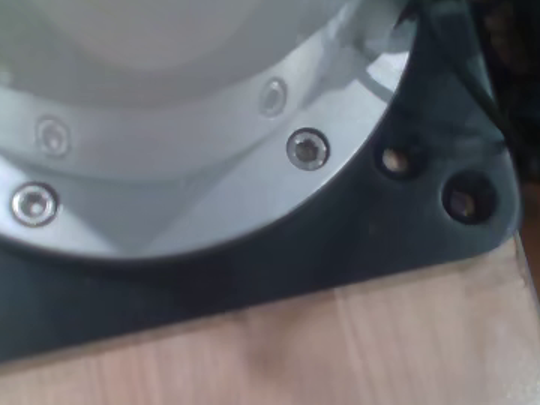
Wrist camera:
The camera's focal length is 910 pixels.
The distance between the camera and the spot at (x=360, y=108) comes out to 18.2 cm.
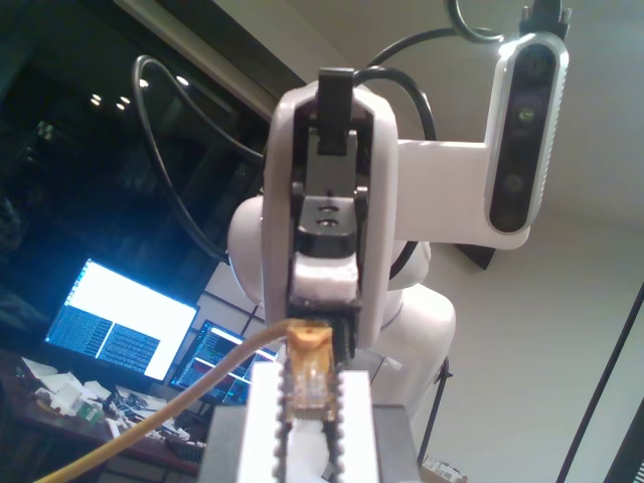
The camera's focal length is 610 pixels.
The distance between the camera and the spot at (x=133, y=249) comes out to 330.3 cm.
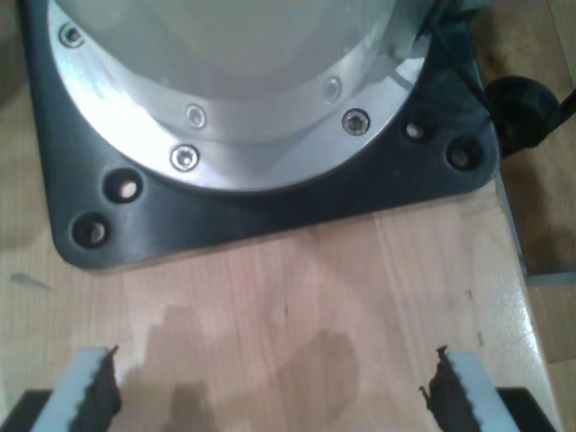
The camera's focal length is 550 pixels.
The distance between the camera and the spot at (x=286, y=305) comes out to 17.5 cm.
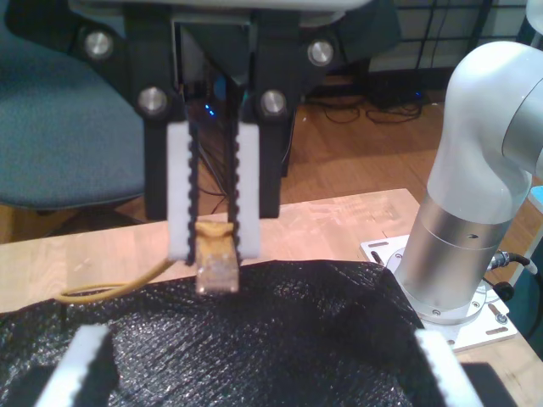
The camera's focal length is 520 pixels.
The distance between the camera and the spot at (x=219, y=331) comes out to 45.9 cm.
